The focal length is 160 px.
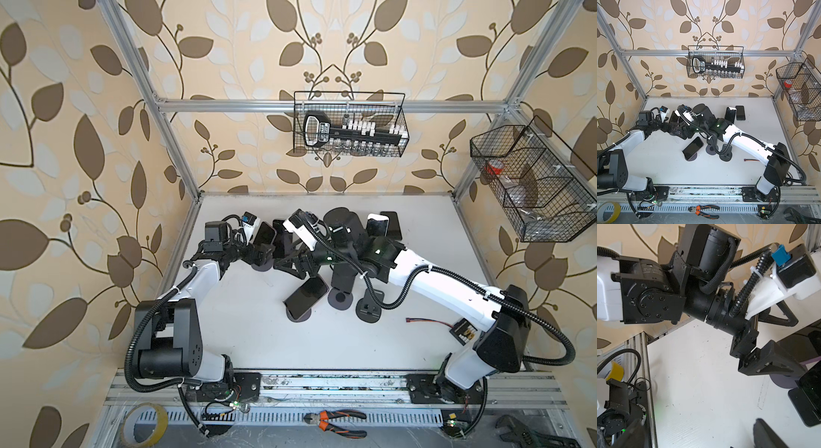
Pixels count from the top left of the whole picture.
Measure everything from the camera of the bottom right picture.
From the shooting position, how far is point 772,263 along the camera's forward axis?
18.7 cm

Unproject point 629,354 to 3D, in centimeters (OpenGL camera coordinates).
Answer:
(-30.1, -6.6, -56.6)

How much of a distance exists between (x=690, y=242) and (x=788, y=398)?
34.3 centimetres

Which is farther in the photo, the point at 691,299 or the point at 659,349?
the point at 659,349

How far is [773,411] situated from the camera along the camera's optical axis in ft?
1.13

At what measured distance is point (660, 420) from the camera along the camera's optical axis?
40.2 cm

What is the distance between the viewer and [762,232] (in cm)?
53.4

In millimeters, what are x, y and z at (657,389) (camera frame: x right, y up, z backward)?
(-156, -149, -456)

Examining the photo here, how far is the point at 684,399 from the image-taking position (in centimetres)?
41.4

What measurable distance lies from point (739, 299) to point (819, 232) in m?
0.58

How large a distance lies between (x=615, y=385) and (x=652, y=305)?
0.838 feet

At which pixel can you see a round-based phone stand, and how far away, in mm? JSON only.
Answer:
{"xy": [782, 380], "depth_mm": 371}

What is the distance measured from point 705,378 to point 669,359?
14.7 cm

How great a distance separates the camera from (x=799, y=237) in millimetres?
591

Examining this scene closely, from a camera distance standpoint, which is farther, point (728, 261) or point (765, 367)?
point (765, 367)

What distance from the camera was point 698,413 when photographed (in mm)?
385

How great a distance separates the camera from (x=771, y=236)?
0.55 m

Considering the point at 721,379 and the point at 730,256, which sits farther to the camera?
the point at 721,379
